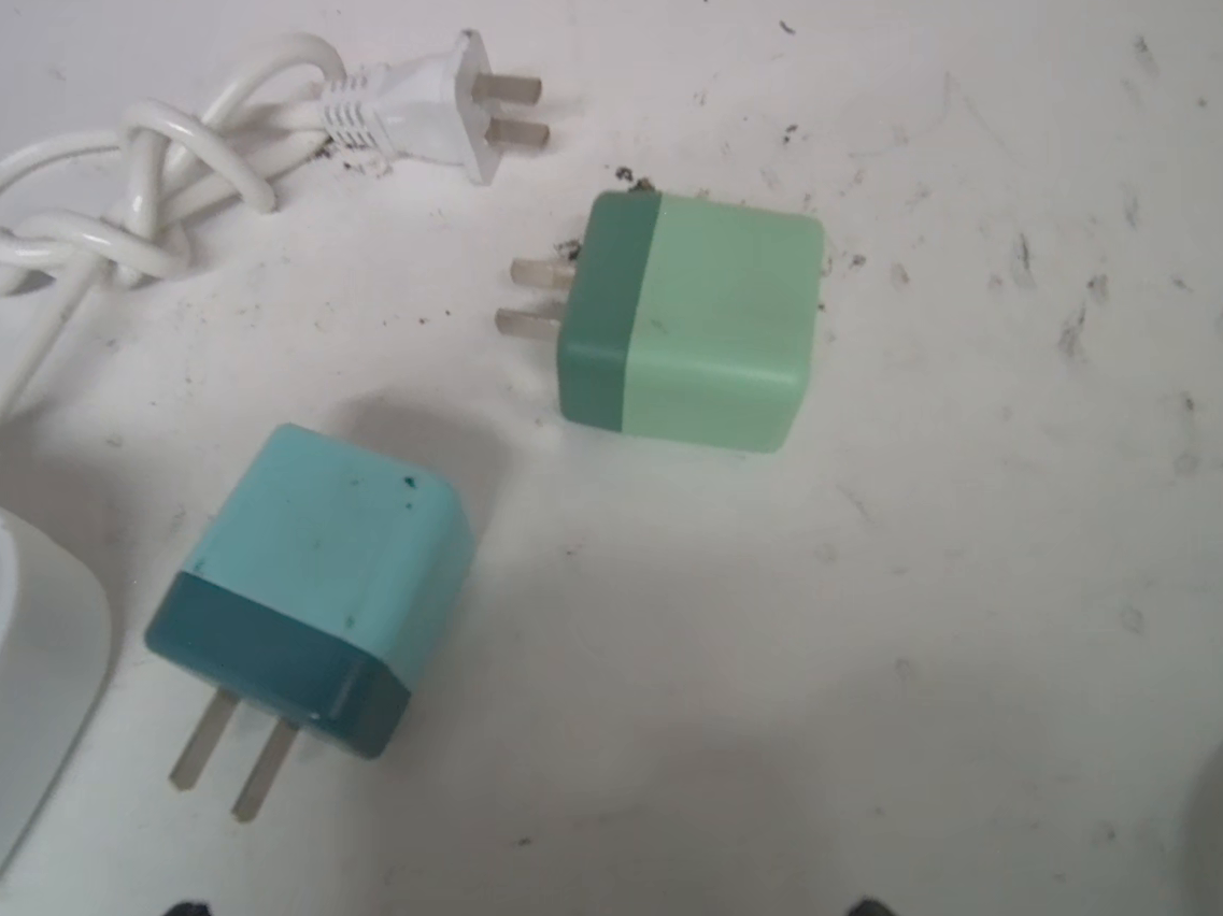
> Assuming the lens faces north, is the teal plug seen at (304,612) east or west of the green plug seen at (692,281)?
West
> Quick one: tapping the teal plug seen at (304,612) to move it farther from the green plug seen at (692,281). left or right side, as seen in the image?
Right
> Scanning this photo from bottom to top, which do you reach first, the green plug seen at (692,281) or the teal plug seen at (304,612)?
The teal plug
